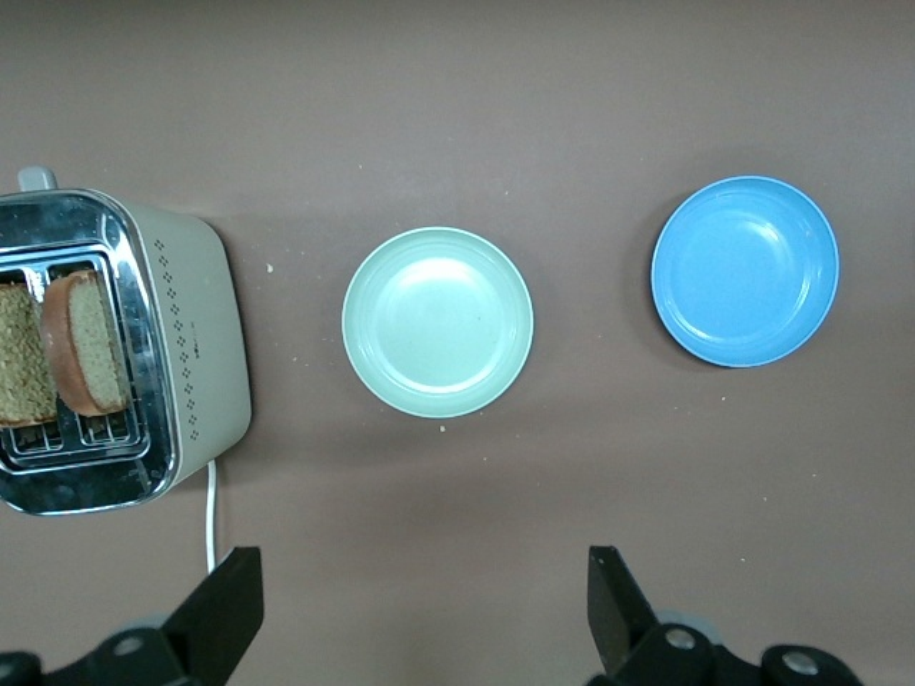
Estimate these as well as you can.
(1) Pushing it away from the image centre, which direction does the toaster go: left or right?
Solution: left
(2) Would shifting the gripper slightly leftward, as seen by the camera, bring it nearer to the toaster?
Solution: yes
